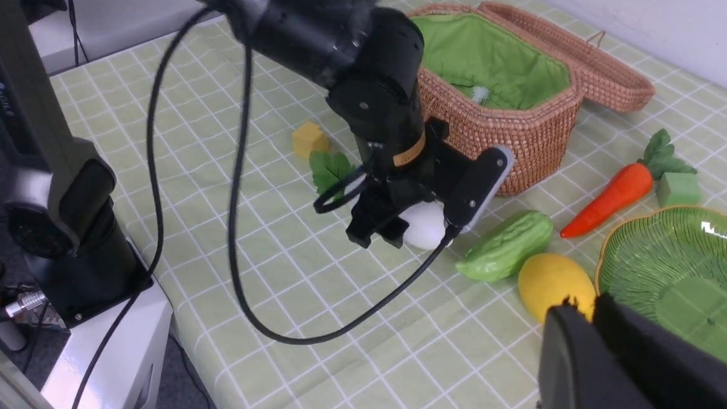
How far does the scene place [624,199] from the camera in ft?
2.188

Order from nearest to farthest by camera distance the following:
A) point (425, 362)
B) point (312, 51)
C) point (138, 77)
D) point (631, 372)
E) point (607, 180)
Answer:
point (631, 372) → point (312, 51) → point (425, 362) → point (607, 180) → point (138, 77)

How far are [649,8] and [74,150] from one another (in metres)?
0.831

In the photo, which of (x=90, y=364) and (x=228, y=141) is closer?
(x=90, y=364)

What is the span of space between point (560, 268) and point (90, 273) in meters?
0.466

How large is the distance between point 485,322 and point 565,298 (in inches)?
3.42

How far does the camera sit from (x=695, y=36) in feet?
2.775

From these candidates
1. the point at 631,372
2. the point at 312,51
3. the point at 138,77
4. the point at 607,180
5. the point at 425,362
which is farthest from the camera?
the point at 138,77

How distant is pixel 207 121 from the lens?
2.725 feet

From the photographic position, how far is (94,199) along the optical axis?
539 millimetres

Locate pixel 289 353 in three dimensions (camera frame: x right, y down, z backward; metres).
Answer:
(-0.074, 0.150, -0.570)

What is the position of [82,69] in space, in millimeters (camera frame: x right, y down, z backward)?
(-457, -219, -933)

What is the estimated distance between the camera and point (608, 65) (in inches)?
31.68

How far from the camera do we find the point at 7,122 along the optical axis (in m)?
0.444

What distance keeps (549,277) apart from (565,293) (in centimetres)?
2.2

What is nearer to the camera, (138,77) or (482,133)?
(482,133)

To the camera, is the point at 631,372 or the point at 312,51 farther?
the point at 312,51

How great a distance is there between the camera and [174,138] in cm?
80.5

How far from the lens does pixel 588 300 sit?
545 millimetres

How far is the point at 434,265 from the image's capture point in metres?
0.641

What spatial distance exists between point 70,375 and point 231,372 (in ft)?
0.529

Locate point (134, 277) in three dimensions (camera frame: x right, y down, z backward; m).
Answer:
(-0.251, 0.080, -0.625)

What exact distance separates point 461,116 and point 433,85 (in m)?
0.057
